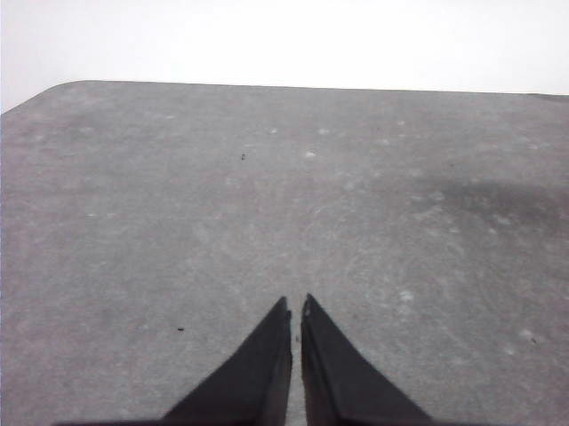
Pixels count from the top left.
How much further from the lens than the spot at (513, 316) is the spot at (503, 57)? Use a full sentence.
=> The spot at (503, 57) is more remote from the camera than the spot at (513, 316) by 39.1cm.
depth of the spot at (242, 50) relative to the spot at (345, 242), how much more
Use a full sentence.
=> The depth gap between the spot at (345, 242) and the farther spot at (242, 50) is 32.7cm.
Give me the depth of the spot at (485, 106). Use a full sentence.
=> The camera is separated from the spot at (485, 106) by 63.8cm.
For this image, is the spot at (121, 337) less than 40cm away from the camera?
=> Yes.
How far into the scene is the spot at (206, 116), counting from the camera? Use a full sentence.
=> The estimated depth of the spot at (206, 116) from the camera is 57.0cm.
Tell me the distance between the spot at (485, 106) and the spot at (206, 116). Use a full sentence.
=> From the spot at (485, 106) to the spot at (206, 116) it is 43.0cm.
